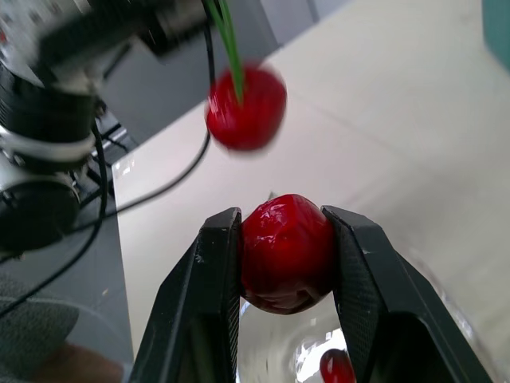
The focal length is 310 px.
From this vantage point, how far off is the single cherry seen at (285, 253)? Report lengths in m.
0.078 m.
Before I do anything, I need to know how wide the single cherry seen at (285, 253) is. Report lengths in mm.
25 mm.
